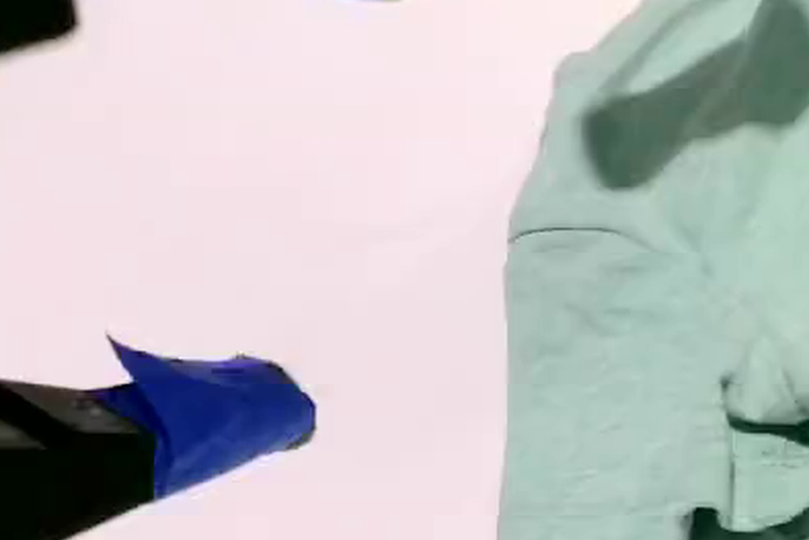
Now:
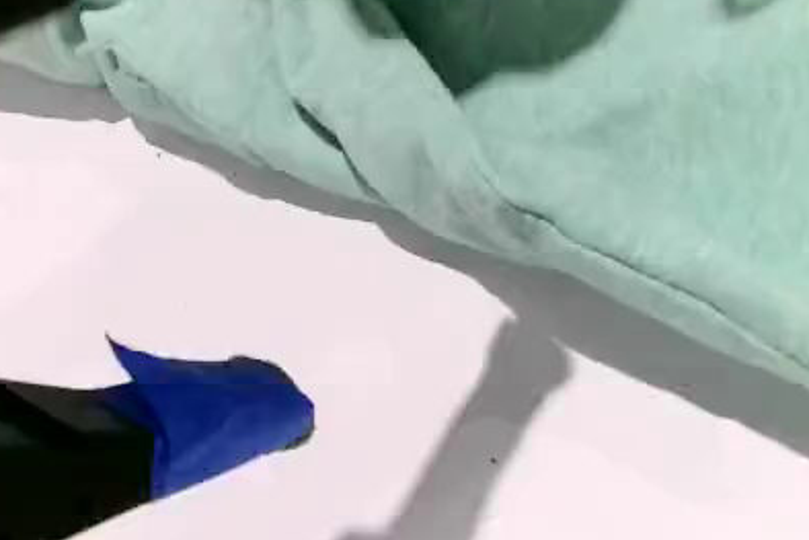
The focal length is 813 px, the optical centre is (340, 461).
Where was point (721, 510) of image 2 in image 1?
out of view
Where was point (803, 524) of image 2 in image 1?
out of view
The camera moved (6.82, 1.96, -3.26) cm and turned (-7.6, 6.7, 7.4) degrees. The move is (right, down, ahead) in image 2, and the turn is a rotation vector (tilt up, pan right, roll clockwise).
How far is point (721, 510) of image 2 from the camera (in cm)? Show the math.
Same point in image 1: out of view, so can't triangulate
Estimated depth ≈ 11.2 cm
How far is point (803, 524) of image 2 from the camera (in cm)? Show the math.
Same point in image 1: out of view, so can't triangulate
Estimated depth ≈ 10.6 cm
